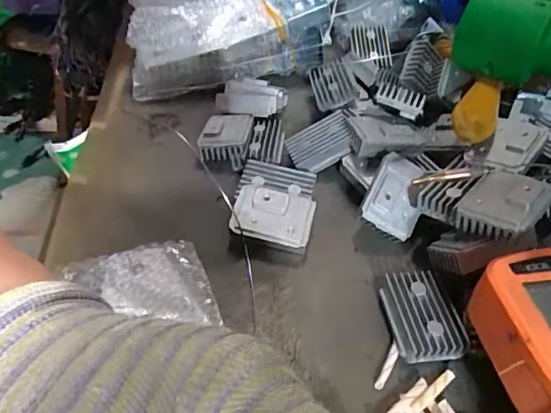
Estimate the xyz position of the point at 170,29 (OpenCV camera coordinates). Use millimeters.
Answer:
(-81, -136, 379)

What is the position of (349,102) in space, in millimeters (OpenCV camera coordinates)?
(56, -79, 373)

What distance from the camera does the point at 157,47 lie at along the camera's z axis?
1.225 ft

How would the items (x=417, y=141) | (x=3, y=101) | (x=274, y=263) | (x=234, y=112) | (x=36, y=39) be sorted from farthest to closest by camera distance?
1. (x=3, y=101)
2. (x=36, y=39)
3. (x=234, y=112)
4. (x=417, y=141)
5. (x=274, y=263)

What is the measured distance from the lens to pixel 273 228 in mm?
278

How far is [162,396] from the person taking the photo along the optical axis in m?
0.114

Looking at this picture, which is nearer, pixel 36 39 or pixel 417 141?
pixel 417 141

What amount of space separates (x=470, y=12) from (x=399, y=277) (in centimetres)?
18.1

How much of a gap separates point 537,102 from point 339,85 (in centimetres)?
13.4

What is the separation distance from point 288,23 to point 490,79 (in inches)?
6.22

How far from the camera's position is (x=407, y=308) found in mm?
250

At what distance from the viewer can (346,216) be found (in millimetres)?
311

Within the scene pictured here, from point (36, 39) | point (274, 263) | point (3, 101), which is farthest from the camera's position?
point (3, 101)

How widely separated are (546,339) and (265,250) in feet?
0.484

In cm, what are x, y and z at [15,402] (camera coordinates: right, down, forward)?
(-6.4, 4.8, 12.2)

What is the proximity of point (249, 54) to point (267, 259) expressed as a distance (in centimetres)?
19.0

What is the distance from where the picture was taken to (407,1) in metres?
0.448

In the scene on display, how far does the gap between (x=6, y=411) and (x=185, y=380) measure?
4.7 centimetres

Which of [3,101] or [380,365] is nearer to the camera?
[380,365]

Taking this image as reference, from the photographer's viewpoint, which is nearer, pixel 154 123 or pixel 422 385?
pixel 422 385

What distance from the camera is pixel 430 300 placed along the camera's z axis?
251mm

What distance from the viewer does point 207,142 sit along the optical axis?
334 millimetres

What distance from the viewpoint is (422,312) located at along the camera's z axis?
24.7cm
